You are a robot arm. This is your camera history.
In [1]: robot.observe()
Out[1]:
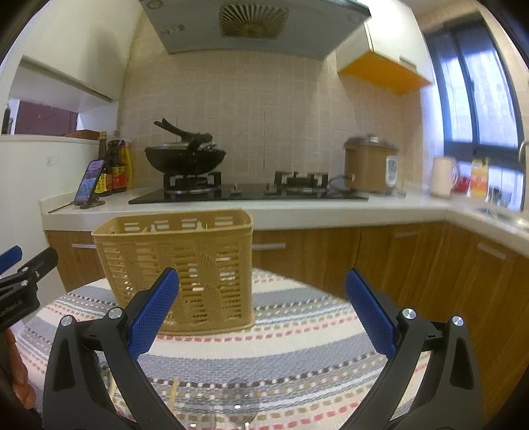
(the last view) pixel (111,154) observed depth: 691 millimeters
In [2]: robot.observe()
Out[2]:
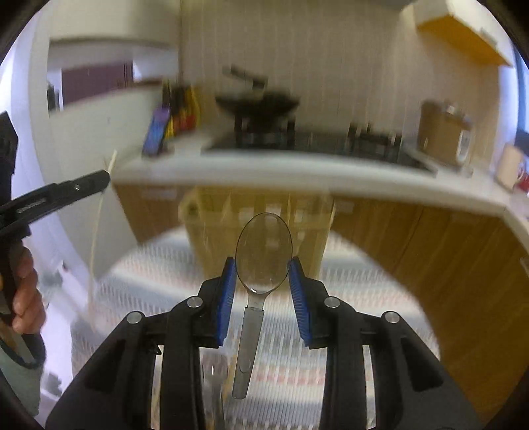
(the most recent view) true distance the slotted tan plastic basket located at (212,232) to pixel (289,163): 282 millimeters
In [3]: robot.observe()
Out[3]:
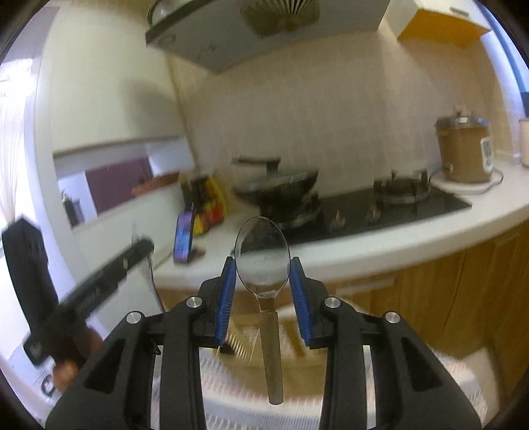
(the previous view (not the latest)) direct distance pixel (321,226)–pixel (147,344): 208 millimeters
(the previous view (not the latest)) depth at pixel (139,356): 51 millimeters
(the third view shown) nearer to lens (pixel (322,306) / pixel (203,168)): Pixel (322,306)
